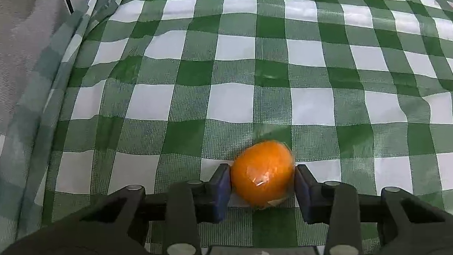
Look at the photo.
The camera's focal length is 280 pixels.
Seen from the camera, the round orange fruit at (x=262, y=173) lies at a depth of 13.5 cm.
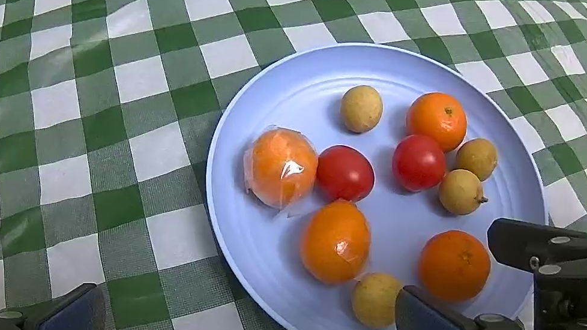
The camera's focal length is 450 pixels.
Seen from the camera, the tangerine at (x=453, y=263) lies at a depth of 19.8 cm.
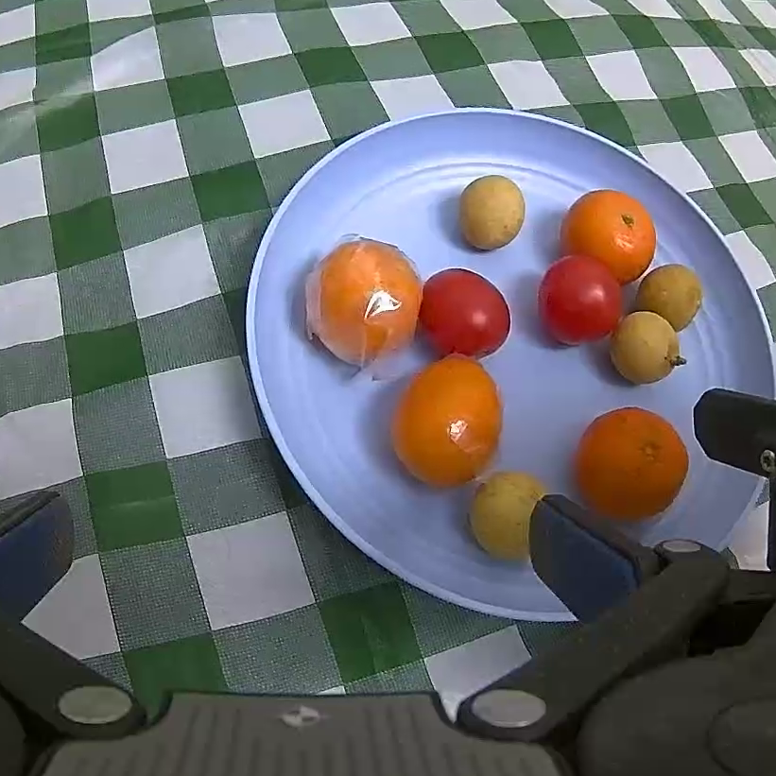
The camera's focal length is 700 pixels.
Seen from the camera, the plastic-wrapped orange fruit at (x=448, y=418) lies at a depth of 20.1 cm.
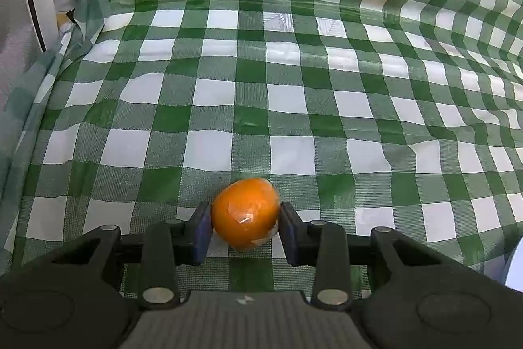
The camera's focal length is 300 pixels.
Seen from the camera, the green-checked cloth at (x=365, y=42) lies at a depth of 30.0 cm.
